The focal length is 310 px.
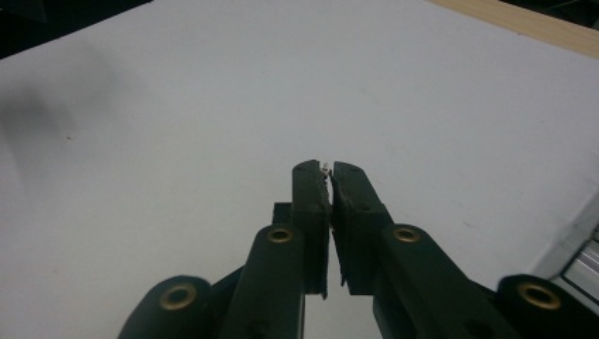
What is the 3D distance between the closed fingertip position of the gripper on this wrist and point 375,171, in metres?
0.131

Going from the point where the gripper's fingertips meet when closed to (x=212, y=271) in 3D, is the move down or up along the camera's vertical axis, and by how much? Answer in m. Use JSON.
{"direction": "down", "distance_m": 0.060}

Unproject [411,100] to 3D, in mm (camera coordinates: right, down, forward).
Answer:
(102, -61, 277)

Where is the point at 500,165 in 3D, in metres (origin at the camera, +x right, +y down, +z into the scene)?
(0.151, -0.002, 0.228)

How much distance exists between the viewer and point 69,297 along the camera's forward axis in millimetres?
193

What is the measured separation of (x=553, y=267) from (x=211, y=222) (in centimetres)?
21.9

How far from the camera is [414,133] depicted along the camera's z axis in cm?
25.4

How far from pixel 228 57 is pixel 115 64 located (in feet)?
0.435

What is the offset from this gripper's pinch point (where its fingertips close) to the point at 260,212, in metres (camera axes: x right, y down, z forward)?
(-0.036, 0.025, 0.107)

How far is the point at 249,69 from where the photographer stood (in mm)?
322

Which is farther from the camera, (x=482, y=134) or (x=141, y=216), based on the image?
(x=482, y=134)

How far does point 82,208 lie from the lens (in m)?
0.234

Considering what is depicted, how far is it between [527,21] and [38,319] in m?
0.519

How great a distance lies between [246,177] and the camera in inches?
9.43

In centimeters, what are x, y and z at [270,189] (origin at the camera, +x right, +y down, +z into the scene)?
(-2.1, 1.6, 23.1)

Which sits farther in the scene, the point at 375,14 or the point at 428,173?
the point at 375,14

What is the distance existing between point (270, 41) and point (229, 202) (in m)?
0.212

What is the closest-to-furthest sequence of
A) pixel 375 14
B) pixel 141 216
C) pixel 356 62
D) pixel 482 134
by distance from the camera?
pixel 141 216
pixel 482 134
pixel 356 62
pixel 375 14

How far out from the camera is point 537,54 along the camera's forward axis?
0.997ft

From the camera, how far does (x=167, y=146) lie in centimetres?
26.6

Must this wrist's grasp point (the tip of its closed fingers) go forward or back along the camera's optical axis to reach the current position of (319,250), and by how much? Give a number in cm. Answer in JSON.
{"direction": "back", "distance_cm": 3.4}

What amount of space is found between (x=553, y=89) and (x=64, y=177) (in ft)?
1.412

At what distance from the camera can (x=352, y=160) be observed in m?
0.242

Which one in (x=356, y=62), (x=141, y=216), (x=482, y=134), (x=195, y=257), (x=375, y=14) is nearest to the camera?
(x=195, y=257)

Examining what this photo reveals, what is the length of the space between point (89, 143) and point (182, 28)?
19.3 cm

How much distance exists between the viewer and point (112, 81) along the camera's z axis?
1.082 ft
